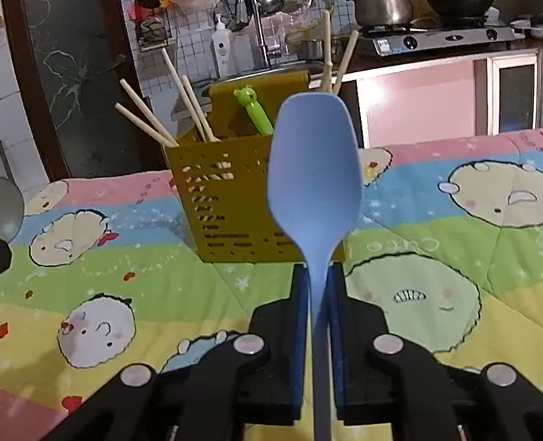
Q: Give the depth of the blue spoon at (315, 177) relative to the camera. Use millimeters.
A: 124 mm
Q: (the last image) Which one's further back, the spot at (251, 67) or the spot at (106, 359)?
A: the spot at (251, 67)
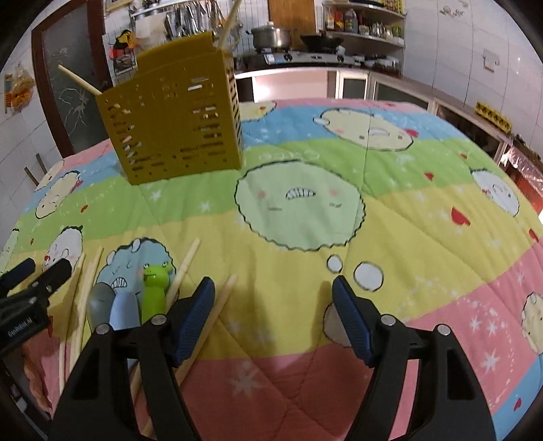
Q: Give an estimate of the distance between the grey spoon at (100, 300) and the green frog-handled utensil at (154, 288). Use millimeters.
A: 58 mm
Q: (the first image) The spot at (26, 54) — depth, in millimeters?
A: 1348 mm
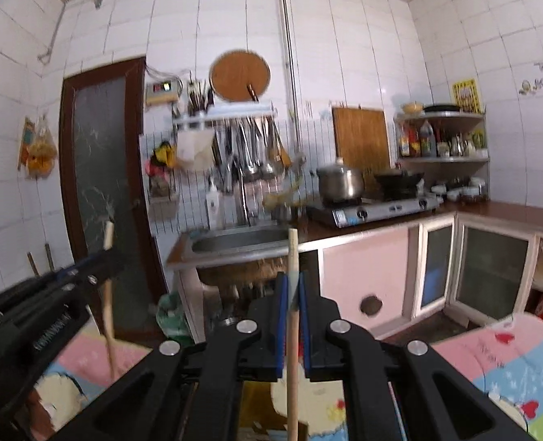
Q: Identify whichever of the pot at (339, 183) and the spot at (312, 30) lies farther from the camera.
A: the spot at (312, 30)
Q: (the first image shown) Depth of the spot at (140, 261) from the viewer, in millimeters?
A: 402 mm
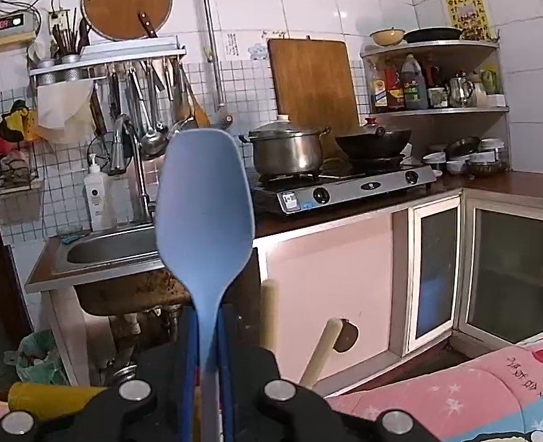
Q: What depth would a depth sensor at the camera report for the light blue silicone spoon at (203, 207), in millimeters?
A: 123 mm
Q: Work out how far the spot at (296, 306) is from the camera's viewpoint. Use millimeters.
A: 1187 mm
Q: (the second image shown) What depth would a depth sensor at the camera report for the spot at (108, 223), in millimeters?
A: 180 mm
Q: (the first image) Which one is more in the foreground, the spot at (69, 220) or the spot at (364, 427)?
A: the spot at (364, 427)
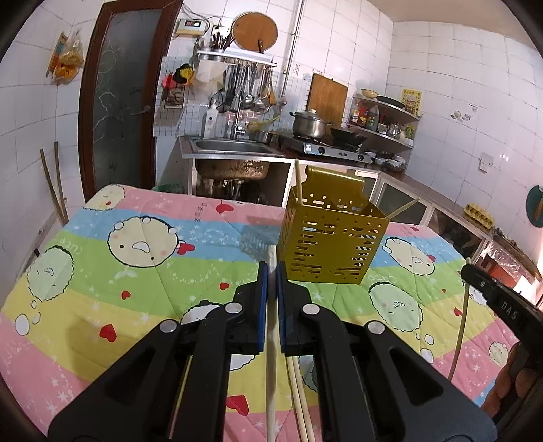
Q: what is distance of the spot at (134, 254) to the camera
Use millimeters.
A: 283 mm
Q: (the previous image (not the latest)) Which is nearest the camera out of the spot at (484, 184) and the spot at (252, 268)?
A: the spot at (252, 268)
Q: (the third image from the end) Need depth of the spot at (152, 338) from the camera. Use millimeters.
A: 1482 mm
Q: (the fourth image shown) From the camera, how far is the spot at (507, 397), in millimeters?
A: 289 mm
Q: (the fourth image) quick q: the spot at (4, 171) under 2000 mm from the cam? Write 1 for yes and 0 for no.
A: 1
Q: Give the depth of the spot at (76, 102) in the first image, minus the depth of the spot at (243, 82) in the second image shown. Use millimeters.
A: 606 mm
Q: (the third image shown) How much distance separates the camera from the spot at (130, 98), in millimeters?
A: 1216 mm
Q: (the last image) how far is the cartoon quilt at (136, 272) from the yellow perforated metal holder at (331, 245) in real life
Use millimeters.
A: 292 mm
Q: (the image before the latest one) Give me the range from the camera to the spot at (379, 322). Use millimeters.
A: 1400 mm
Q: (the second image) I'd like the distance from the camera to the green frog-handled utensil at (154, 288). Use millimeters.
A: 113 mm
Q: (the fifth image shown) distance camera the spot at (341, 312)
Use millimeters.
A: 271 mm
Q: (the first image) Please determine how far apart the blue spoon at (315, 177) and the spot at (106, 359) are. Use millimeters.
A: 267 mm
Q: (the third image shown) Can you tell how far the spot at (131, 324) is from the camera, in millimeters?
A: 1446 mm
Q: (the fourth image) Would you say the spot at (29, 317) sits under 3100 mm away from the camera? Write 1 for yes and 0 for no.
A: 1
